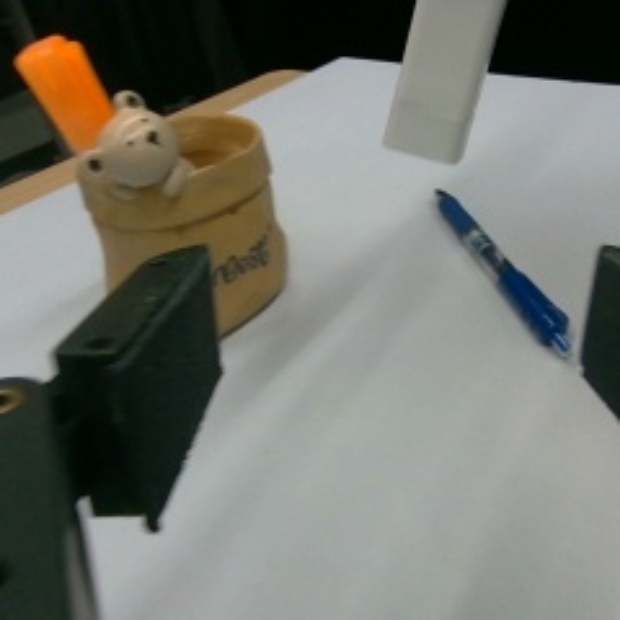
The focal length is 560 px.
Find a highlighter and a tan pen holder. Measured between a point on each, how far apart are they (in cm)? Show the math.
Highlighter: pixel (55, 71), depth ≈ 19.7 cm
Tan pen holder: pixel (218, 213), depth ≈ 22.5 cm
Offset in the image plane ≈ 6.8 cm
Depth offset = 22.5 - 19.7 = 2.8 cm
Straight-line distance = √(offset in the image plane² + depth offset²) = √(6.8² + 2.8²) = 7.4 cm
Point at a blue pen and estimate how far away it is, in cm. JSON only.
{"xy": [546, 319], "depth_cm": 23.5}
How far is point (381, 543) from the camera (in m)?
0.172
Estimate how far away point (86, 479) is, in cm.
7.5
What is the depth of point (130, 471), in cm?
7.4
